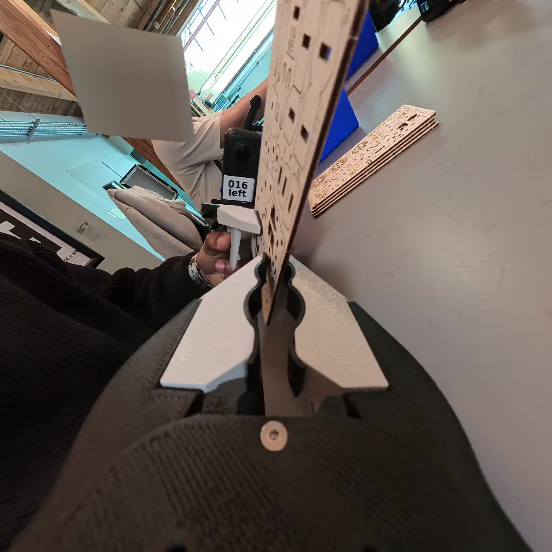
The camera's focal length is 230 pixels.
(1) I'd like the distance from the camera to the surface at (539, 142). Roughly is fine.
Solution: 16 cm
(2) Find the distance between the surface at (403, 312) and the camera. Roughly is fine.
Solution: 15 cm
(3) From the camera's viewpoint, is the surface at (139, 289) closer in than the surface at (405, 528)? True or false?
Solution: False
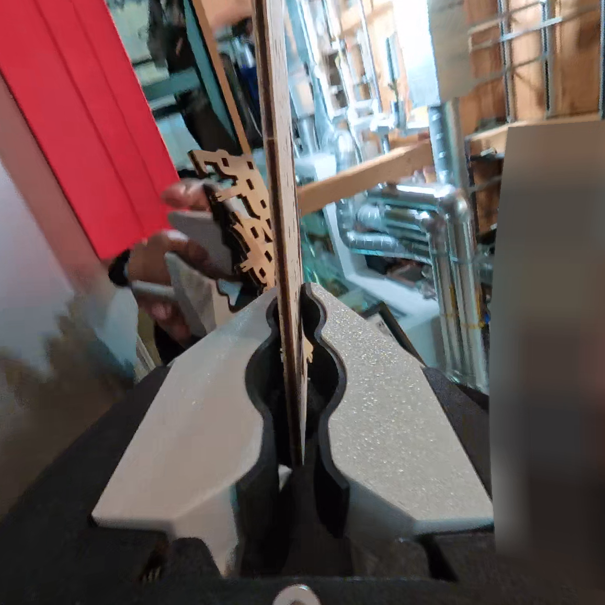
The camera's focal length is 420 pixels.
(4) I'd like the distance from the camera to the surface at (574, 34). Roughly is fine.
Solution: 267 cm
(5) Find the distance between the surface at (1, 100) and the camera. Roughly is fine.
Solution: 33 cm
(6) From the camera's viewpoint, is the surface at (170, 1) closer in than the surface at (342, 73)? True or false?
Solution: True
